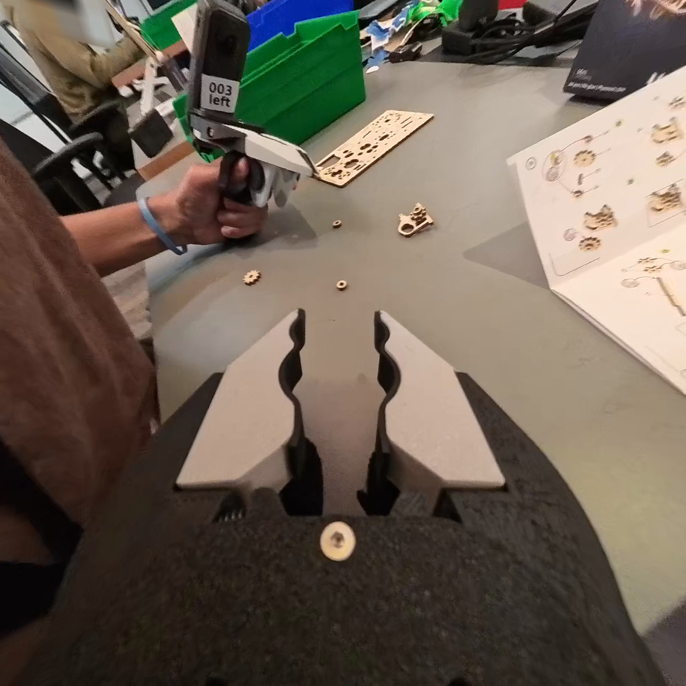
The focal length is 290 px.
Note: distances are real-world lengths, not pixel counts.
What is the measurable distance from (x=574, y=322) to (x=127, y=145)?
6.565 feet

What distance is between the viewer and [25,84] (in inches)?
49.28

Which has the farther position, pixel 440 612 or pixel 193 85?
pixel 193 85

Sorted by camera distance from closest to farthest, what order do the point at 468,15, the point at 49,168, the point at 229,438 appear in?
the point at 229,438
the point at 468,15
the point at 49,168

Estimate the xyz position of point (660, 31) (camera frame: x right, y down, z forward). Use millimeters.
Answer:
(256, -251, 232)

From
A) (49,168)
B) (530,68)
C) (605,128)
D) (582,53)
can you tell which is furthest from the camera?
(49,168)

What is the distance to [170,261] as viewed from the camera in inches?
16.08

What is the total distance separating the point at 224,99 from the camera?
304mm

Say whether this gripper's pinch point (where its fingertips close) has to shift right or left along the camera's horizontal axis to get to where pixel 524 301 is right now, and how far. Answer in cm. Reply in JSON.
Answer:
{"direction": "right", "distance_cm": 12.6}

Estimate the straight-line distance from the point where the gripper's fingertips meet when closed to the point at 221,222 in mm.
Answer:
261

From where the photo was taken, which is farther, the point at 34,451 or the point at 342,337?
the point at 342,337

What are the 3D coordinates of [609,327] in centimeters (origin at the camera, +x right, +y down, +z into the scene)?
(15.6, -0.9, 16.9)

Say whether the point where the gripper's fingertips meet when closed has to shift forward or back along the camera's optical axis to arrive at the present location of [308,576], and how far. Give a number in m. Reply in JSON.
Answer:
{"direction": "back", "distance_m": 0.107}

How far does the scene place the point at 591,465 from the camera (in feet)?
0.46

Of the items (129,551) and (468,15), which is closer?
(129,551)

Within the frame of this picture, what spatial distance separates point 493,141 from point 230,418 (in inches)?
15.20

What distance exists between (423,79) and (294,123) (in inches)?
8.75

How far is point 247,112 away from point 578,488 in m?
0.55

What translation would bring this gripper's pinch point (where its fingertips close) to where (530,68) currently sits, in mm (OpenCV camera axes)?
(243, -339, 219)

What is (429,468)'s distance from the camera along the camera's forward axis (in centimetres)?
6.5

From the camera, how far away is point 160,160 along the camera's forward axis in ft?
2.18

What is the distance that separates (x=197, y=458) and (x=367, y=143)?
1.498 feet

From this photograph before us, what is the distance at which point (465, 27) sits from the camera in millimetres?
435

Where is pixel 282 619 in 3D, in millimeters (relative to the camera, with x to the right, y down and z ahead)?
(-9, 40, 41)

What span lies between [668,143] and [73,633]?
0.32 m

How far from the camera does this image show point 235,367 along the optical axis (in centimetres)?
9.7

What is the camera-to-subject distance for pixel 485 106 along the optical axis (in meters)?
0.36
